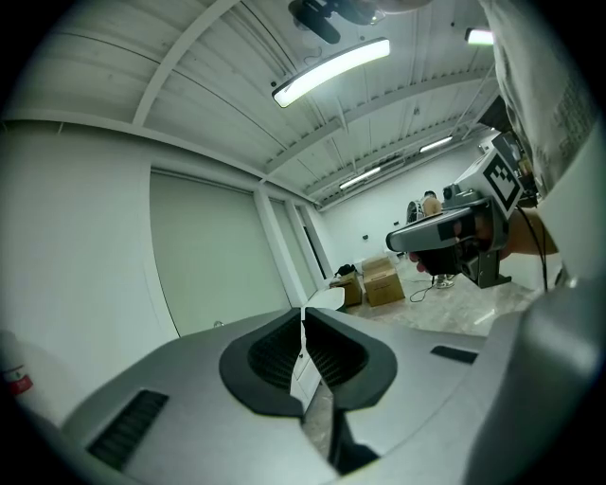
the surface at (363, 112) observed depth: 154 centimeters.
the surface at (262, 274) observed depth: 187 centimeters.
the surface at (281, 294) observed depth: 204 centimeters.
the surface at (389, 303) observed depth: 205 centimeters.
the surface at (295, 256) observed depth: 287 centimeters.
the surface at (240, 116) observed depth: 120 centimeters.
